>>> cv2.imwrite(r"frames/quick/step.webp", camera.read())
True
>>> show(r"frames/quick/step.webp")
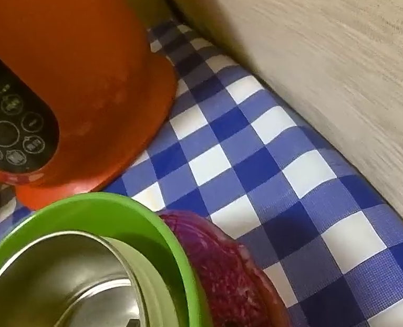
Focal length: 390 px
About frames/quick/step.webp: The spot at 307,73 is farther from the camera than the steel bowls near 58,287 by 51 millimetres.
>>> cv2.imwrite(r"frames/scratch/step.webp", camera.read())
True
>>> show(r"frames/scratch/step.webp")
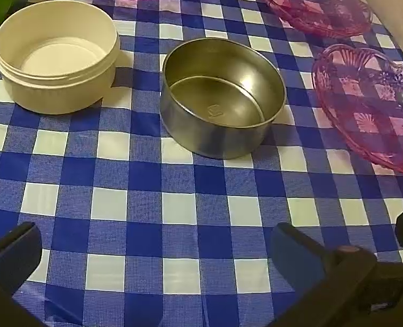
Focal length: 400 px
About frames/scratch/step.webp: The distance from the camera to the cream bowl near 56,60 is 367 millimetres.
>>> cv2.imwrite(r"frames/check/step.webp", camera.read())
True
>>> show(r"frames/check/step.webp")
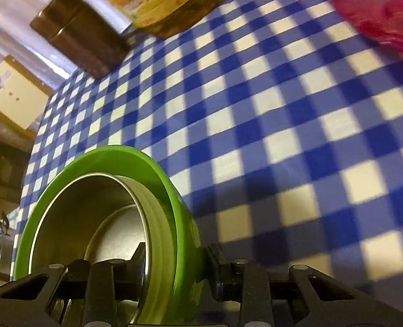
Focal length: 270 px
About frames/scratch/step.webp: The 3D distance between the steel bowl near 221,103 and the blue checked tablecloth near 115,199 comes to 146 millimetres.
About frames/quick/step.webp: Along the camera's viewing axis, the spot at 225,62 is 368 millimetres out.
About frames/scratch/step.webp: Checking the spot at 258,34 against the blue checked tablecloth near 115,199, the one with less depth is the blue checked tablecloth near 115,199.
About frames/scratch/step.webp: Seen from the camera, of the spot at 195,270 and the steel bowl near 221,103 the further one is the steel bowl near 221,103.
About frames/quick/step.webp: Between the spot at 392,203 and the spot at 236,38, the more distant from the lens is the spot at 236,38.
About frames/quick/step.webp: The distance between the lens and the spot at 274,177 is 255 millimetres.
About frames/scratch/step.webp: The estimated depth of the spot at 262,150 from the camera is 369 millimetres.
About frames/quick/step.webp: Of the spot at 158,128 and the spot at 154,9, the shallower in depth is the spot at 158,128.
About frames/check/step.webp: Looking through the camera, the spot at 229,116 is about 282 millimetres away.
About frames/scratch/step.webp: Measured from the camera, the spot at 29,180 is 298 millimetres away.
